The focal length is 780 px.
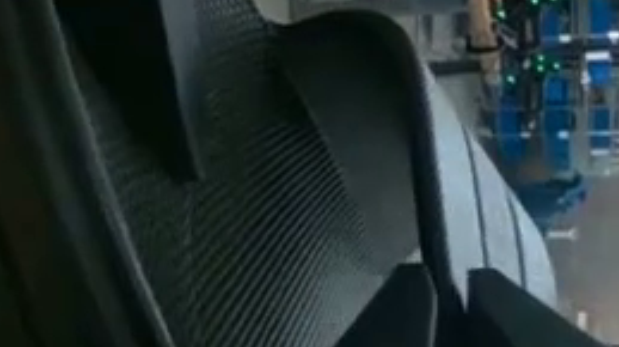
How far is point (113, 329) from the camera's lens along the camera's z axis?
0.075 metres

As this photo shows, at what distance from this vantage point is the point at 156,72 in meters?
0.095

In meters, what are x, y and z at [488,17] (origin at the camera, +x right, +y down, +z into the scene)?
(0.797, -0.688, 3.372)

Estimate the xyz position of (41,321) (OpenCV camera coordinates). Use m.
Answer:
(-0.024, 0.013, 0.074)

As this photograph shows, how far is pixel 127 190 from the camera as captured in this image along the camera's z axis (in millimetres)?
94

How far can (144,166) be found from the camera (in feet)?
0.325

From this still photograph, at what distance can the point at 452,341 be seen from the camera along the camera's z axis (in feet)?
0.319

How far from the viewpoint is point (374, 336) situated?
0.082m

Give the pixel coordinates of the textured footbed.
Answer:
[252, 259]

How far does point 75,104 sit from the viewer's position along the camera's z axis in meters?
0.072

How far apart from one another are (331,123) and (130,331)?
8.1 cm

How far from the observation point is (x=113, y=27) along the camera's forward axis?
3.51 inches
